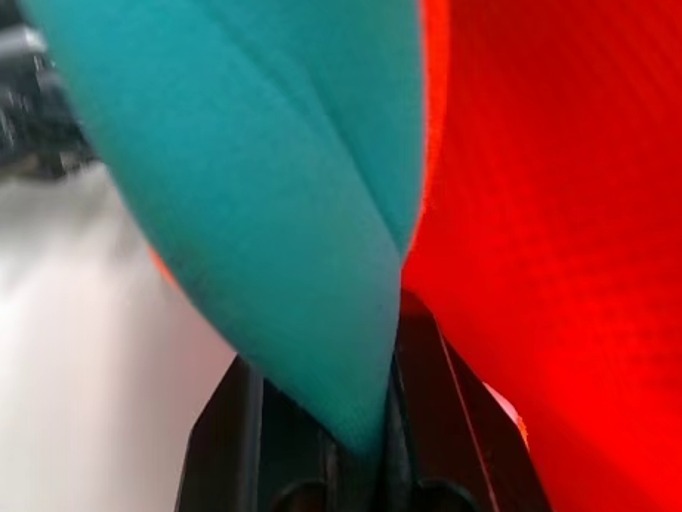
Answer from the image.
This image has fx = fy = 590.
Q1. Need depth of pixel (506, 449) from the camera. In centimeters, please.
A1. 6.2 centimeters

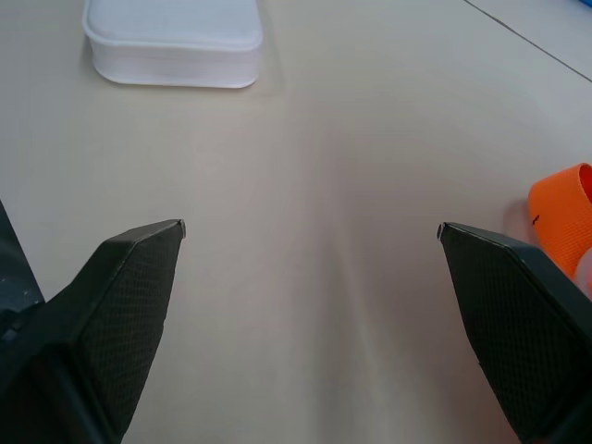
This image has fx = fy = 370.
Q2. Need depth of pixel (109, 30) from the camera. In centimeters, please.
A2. 15.2 centimeters

